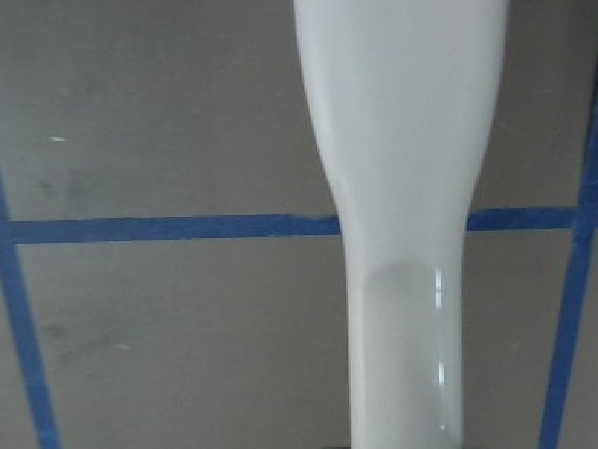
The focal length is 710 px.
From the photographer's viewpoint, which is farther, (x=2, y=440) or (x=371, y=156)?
(x=2, y=440)

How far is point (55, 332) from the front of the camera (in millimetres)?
311

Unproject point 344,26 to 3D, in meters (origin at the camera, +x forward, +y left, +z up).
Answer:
(0.127, -0.008, 0.035)

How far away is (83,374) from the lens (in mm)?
321

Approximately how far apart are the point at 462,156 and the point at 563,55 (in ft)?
0.474

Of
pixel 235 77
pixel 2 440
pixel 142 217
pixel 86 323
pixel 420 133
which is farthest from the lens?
pixel 2 440

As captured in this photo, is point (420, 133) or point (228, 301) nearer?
point (420, 133)

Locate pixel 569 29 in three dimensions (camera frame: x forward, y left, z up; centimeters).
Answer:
(24.8, -9.6, 6.9)

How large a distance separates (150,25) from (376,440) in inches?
6.88

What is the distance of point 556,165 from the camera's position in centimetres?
27.2

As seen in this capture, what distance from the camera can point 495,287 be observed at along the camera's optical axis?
0.977 feet

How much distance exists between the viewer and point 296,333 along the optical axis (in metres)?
0.310

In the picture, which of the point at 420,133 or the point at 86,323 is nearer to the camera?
the point at 420,133

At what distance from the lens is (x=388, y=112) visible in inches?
5.06

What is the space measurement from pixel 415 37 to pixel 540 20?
0.470ft

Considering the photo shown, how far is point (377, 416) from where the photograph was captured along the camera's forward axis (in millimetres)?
140

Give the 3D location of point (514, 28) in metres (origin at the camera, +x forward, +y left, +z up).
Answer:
(0.248, -0.076, 0.070)

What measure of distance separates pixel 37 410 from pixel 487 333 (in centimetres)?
20.6

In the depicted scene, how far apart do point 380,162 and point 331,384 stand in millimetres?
208

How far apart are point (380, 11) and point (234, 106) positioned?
148 mm

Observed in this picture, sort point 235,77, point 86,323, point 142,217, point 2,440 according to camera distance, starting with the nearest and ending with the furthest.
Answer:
point 235,77, point 142,217, point 86,323, point 2,440

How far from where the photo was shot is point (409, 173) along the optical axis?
0.131 meters

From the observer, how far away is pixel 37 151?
276mm
